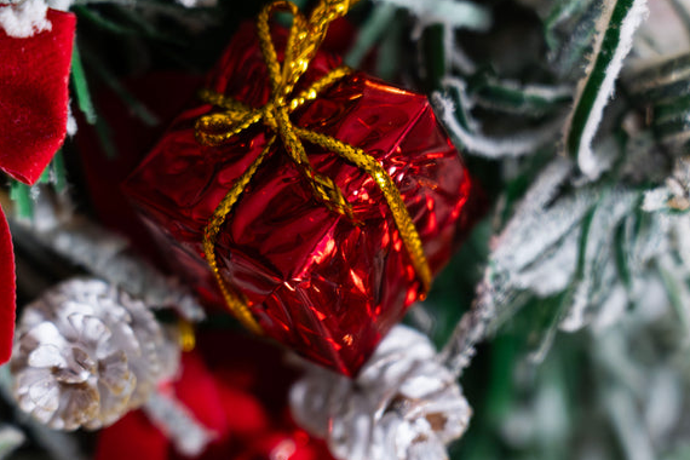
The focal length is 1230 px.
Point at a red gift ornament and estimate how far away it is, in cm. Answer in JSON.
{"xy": [304, 191], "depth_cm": 11.2}
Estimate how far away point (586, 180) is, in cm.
12.3
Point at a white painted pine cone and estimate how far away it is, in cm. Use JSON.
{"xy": [386, 408], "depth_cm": 12.4}
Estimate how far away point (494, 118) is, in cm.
13.0
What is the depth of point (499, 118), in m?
0.13
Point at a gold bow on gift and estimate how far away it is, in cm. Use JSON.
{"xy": [297, 136], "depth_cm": 11.2}
